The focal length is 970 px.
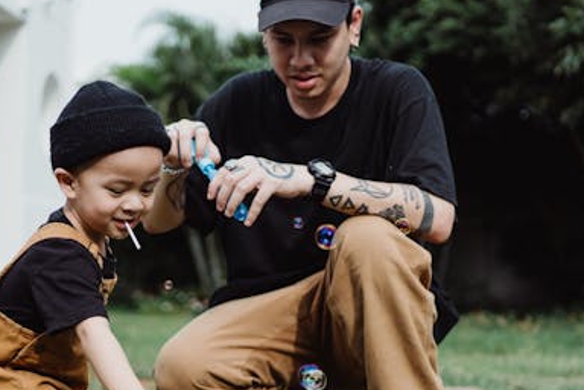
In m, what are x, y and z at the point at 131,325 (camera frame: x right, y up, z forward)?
(-1.47, -1.19, 8.84)

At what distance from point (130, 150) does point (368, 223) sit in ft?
2.11

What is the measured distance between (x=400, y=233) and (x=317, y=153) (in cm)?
43

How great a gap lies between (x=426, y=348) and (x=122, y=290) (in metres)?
11.2

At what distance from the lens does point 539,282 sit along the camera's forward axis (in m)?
11.2

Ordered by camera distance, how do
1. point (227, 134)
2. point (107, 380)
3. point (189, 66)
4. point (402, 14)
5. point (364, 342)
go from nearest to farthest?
point (107, 380) < point (364, 342) < point (227, 134) < point (402, 14) < point (189, 66)

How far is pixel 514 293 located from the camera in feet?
37.5

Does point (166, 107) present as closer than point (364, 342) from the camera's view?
No

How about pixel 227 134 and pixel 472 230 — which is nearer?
pixel 227 134

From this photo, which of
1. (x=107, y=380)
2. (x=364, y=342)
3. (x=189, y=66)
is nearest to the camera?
(x=107, y=380)

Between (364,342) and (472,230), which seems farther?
(472,230)

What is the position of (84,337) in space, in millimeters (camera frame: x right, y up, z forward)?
(-403, -276, 1863)

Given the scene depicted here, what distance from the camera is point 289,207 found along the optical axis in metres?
2.68

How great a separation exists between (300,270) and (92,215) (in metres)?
0.83

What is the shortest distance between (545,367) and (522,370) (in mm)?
124

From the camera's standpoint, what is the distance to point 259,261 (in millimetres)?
2724

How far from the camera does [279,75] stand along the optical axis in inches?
105

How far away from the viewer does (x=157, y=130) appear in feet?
6.68

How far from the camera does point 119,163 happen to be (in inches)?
78.7

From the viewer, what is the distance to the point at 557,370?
518cm

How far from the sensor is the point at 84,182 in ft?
6.64

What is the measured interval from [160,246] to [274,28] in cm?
1084

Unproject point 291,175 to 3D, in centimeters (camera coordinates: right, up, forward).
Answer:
(0, 4, 232)
